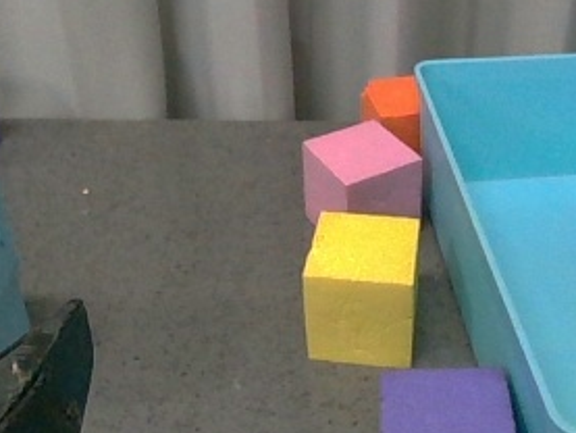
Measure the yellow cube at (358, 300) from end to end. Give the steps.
Physical size ≈ 8.3 cm
Opposite edges: (354, 363), (365, 214)
Apparent size = √((365 − 354)² + (363 − 214)²) = 149 px
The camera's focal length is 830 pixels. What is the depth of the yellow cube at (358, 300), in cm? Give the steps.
Distance from the camera = focal length × physical size / apparent size = 830 × 8.3 / 149 = 46.2 cm
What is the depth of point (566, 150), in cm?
62.2
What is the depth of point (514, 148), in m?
0.62
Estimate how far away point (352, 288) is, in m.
0.44
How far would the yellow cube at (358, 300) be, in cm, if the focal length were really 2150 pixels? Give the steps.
Distance from the camera = focal length × physical size / apparent size = 2150 × 8.3 / 149 = 119.8 cm
